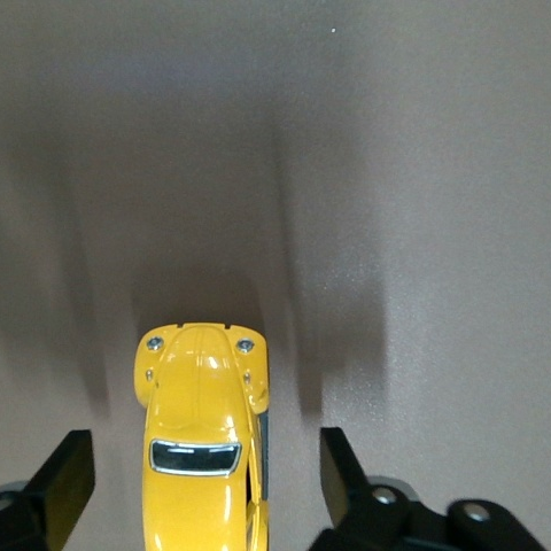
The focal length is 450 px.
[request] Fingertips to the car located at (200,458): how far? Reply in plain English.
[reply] That's about 3.8 cm.
